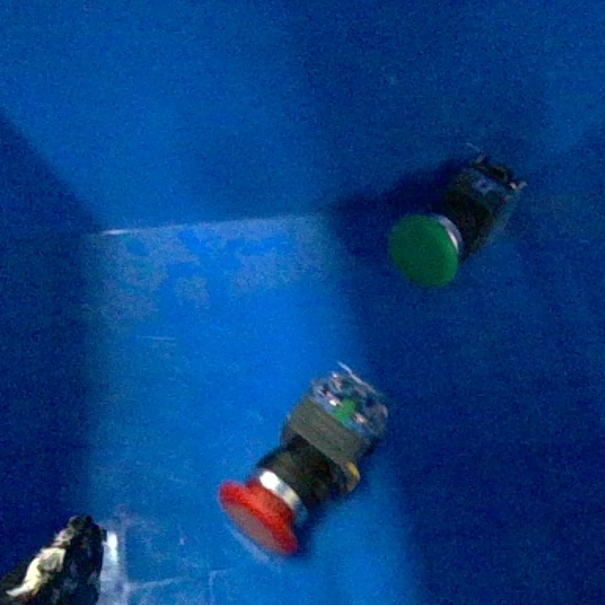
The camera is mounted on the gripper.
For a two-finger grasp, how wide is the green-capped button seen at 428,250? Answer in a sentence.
The breadth of the green-capped button seen at 428,250 is about 1.3 inches.

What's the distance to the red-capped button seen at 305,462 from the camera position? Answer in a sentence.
The distance from the camera to the red-capped button seen at 305,462 is 9.4 inches.

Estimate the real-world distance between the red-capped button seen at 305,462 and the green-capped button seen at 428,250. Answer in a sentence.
The segment joining the red-capped button seen at 305,462 and the green-capped button seen at 428,250 has a length of 4.6 inches.

